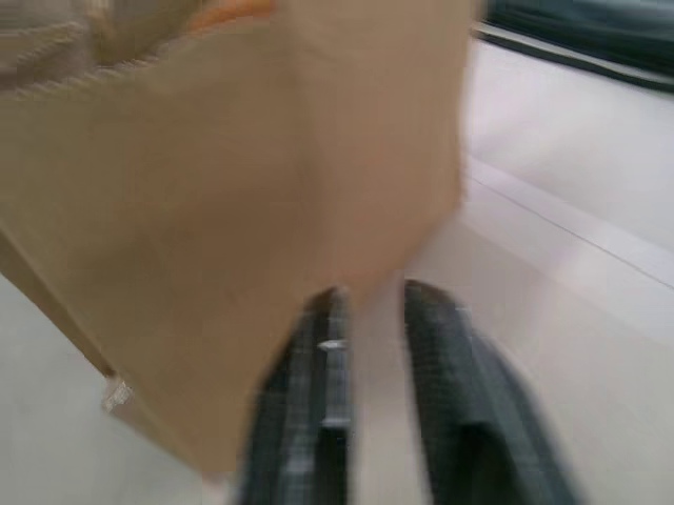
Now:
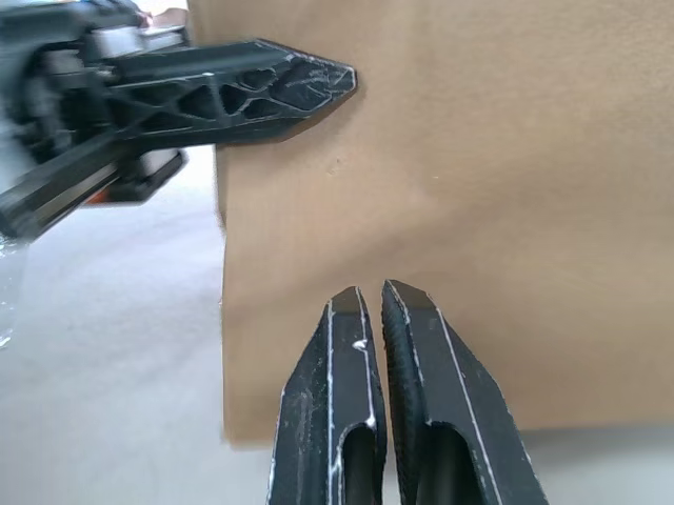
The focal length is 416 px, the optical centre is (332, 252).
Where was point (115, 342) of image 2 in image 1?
out of view
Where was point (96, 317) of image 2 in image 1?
out of view
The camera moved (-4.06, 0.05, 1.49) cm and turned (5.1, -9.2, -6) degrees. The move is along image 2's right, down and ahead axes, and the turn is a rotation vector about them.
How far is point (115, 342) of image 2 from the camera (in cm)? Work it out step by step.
Same point in image 1: out of view, so can't triangulate
Depth ~ 22.4 cm
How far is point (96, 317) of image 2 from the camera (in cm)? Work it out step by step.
Same point in image 1: out of view, so can't triangulate
Depth ~ 24.0 cm
